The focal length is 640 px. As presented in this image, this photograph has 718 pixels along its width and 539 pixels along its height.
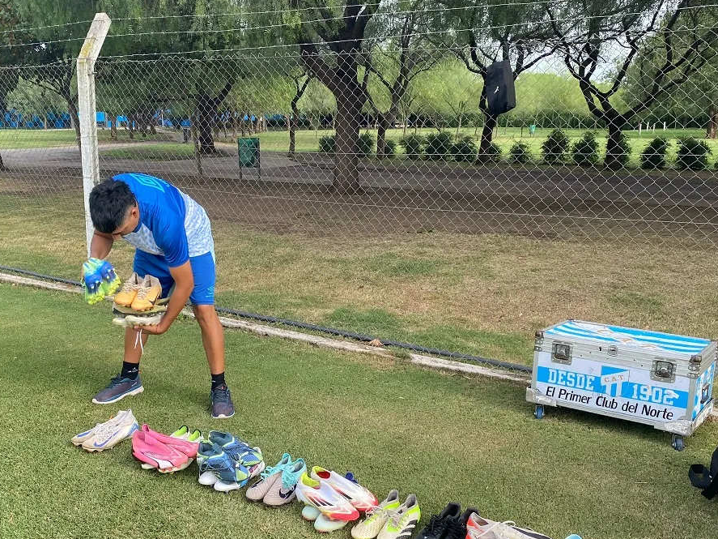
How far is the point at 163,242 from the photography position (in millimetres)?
3238

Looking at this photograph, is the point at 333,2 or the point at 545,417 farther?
the point at 333,2

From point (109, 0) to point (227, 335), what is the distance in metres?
6.94

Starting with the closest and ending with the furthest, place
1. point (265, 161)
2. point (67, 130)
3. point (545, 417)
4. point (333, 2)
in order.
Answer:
point (545, 417) < point (333, 2) < point (67, 130) < point (265, 161)

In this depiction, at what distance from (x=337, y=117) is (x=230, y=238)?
256 cm

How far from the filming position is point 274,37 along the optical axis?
10478 mm

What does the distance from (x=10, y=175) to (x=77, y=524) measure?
699 inches

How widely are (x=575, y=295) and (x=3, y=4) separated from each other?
48.5 ft

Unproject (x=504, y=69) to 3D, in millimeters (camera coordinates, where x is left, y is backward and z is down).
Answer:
(-1013, -4607, -1396)

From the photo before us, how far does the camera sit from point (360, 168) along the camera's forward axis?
41.4ft

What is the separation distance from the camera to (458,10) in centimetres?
1106

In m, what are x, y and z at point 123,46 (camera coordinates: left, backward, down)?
(4.46, -12.00, -4.21)

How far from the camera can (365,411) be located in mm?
3813

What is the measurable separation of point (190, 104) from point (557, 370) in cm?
981

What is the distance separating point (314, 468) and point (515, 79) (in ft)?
12.4

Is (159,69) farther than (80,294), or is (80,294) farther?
(159,69)

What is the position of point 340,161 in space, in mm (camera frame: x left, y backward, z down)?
(354, -11897, -1980)

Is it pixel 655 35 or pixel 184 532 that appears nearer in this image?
pixel 184 532

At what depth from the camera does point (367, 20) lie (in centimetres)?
1205

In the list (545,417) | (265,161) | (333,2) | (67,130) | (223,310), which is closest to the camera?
(545,417)

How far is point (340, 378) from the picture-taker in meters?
4.33

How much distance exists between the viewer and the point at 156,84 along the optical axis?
12634 millimetres

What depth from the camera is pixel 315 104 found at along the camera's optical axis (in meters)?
13.1
